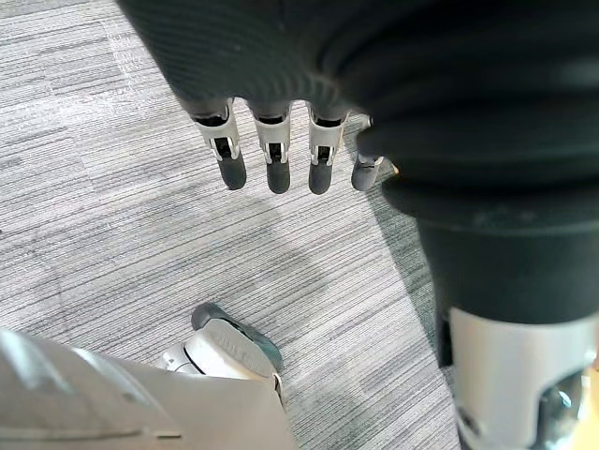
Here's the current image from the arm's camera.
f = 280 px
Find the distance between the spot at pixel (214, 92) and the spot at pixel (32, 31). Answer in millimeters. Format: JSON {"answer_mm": 684}
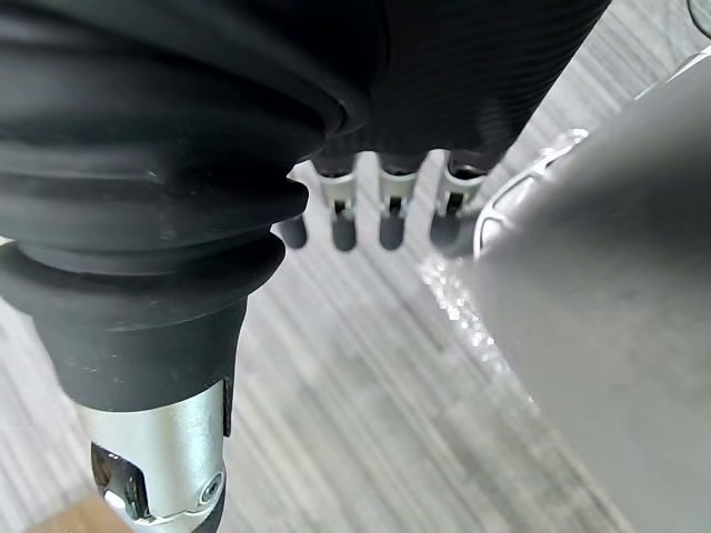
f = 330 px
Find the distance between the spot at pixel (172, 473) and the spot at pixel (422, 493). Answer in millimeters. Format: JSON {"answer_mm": 662}
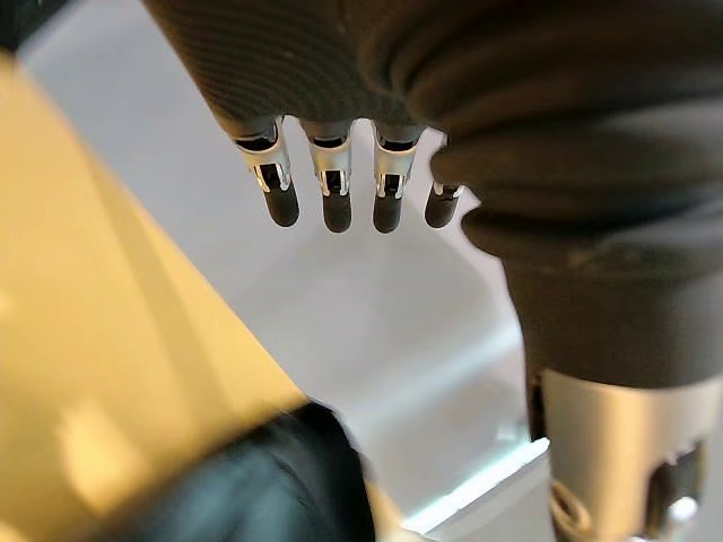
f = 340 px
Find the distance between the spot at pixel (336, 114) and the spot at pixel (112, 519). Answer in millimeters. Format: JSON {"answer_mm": 137}
